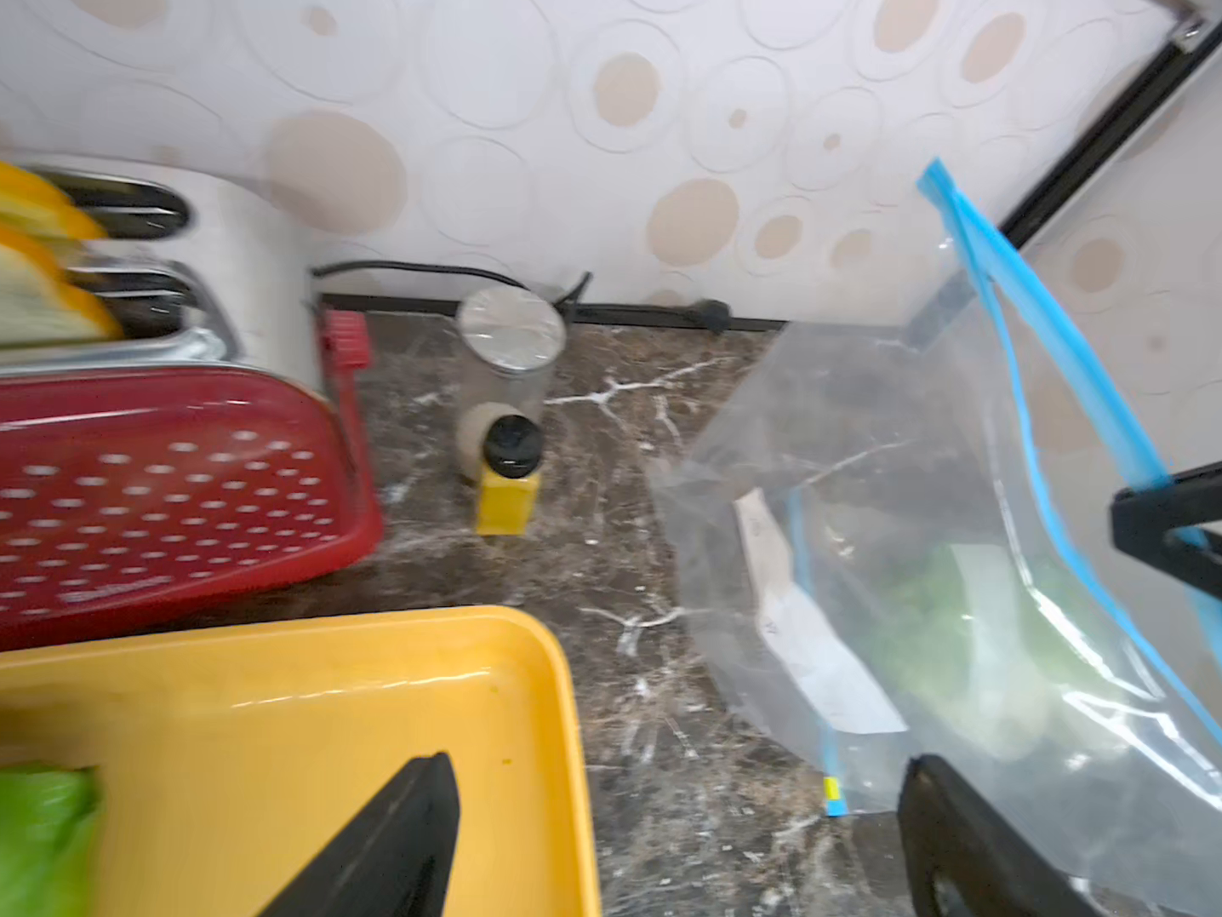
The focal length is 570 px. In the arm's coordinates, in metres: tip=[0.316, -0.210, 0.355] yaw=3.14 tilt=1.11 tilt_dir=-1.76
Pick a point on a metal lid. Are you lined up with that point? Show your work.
Metal lid: at (512, 329)
Spot straight below the gripper: (483, 864)
Gap right in the image: about -0.045 m, ignoring height (the point only appears right of the landing spot because of the viewpoint)
Gap up in the image: about 0.277 m
Image right, in the arm's axes = (cos(yaw), sin(yaw)) = (cos(3.14), sin(3.14)) = (-1.000, 0.002)
Image up, in the arm's axes = (-sin(yaw), cos(yaw)) = (-0.002, -1.000)
Move = gap right * image right + gap up * image up = -0.045 * (-1.000, 0.002) + 0.277 * (-0.002, -1.000) = (0.044, -0.277) m
Target = tip + move = (0.316, -0.210) + (0.044, -0.277) = (0.360, -0.487) m
Distance to move = sqrt(0.044^2 + (-0.277)^2) = 0.280 m
Lined up (within 0.02 m)? 0.280 >= 0.02, so no
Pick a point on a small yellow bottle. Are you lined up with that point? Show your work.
Small yellow bottle: at (512, 449)
Spot straight below the gripper: (483, 864)
Gap right in the image: about -0.030 m, ignoring height (the point only appears right of the landing spot because of the viewpoint)
Gap up in the image: about 0.222 m
Image right, in the arm's axes = (cos(yaw), sin(yaw)) = (cos(3.14), sin(3.14)) = (-1.000, 0.002)
Image up, in the arm's axes = (-sin(yaw), cos(yaw)) = (-0.002, -1.000)
Move = gap right * image right + gap up * image up = -0.030 * (-1.000, 0.002) + 0.222 * (-0.002, -1.000) = (0.030, -0.222) m
Target = tip + move = (0.316, -0.210) + (0.030, -0.222) = (0.346, -0.432) m
Distance to move = sqrt(0.030^2 + (-0.222)^2) = 0.224 m
Lined up (within 0.02 m)? 0.224 >= 0.02, so no
